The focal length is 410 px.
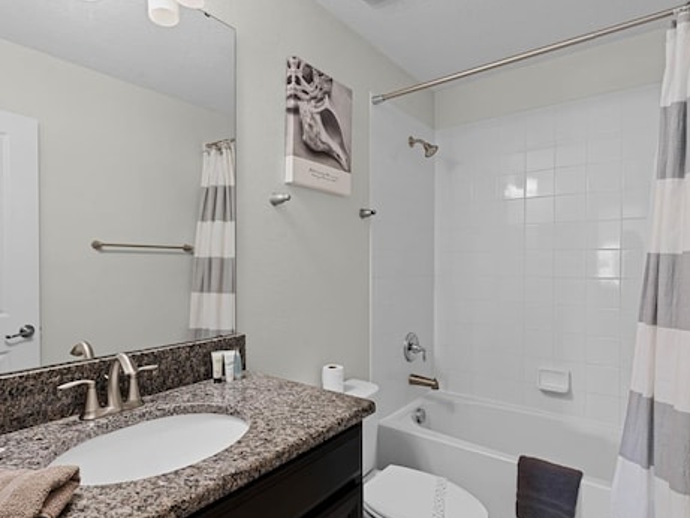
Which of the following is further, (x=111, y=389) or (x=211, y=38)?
(x=211, y=38)

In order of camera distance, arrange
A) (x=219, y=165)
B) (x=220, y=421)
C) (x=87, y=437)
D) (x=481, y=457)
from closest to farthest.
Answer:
(x=87, y=437) < (x=220, y=421) < (x=219, y=165) < (x=481, y=457)

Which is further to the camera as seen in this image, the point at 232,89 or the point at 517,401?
the point at 517,401

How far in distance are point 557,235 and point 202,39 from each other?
2081 mm

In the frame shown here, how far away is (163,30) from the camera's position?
128cm

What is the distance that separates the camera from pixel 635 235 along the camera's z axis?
2.21 m

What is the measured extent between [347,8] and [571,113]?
1.40 m

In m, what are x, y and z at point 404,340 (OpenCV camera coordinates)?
(0.35, 0.49, 2.46)

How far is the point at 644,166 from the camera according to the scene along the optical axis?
219 cm

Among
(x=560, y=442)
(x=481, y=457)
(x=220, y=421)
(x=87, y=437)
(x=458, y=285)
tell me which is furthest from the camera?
(x=458, y=285)

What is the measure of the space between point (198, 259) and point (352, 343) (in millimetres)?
969

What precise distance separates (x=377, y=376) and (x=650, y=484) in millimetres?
1178

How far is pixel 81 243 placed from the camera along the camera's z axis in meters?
1.04

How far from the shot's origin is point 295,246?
1716mm

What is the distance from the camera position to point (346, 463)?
1029 millimetres

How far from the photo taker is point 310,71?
5.79ft

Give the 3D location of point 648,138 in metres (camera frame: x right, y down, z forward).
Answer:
(1.55, -0.61, 2.18)

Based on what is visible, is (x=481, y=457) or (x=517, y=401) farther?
(x=517, y=401)

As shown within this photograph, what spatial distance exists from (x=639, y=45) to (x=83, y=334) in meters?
2.80

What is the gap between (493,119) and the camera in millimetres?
2647

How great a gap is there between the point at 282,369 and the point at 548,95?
2.16 m

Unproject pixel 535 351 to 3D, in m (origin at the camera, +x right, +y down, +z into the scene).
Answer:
(1.12, 0.55, 2.47)

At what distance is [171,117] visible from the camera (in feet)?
4.14
